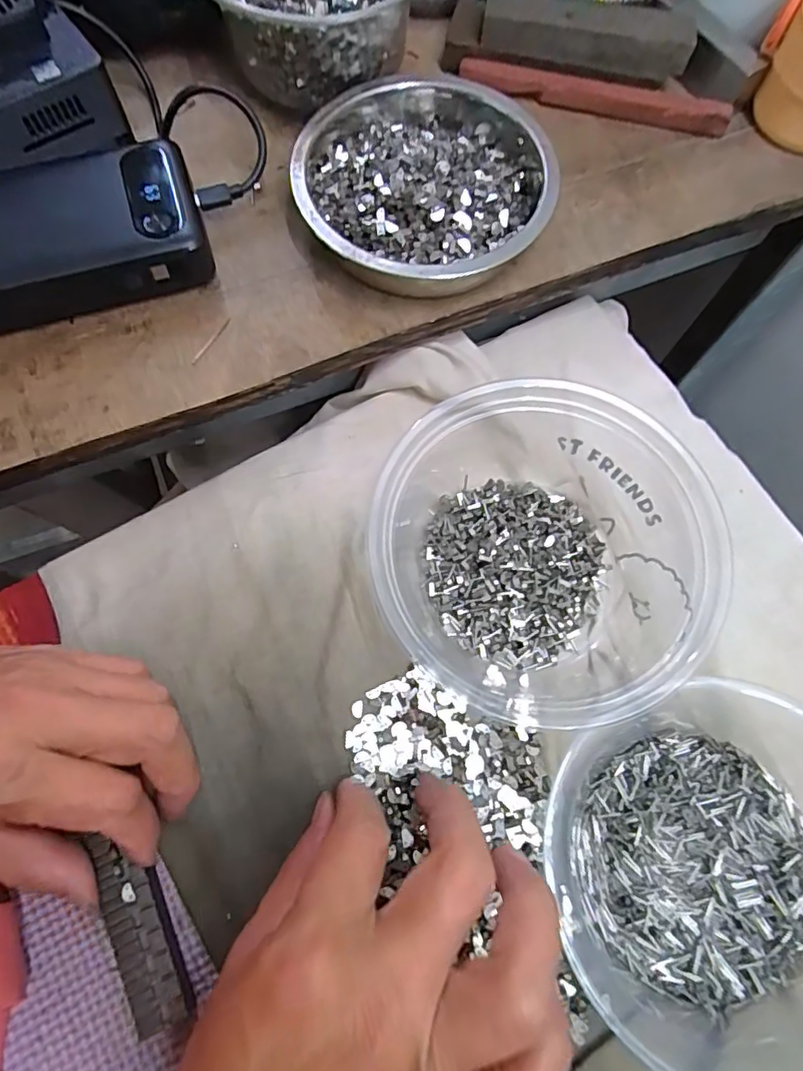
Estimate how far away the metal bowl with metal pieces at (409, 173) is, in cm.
27.9
